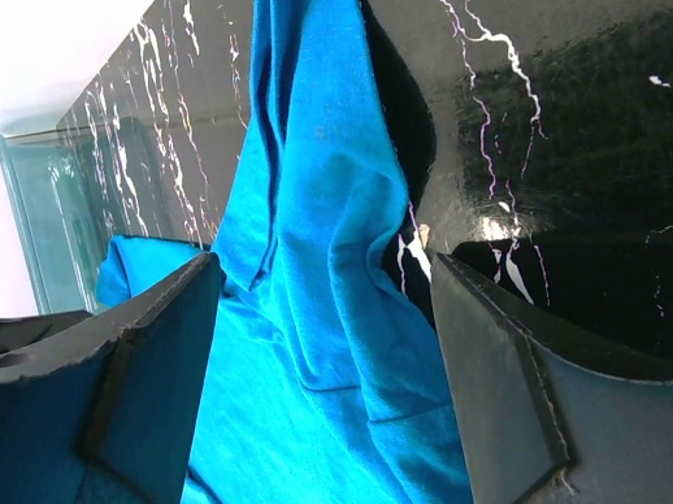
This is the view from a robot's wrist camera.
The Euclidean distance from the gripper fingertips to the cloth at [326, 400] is 0.069 m.
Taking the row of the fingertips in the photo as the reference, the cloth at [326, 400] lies below it.
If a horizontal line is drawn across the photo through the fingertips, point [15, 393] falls below it.
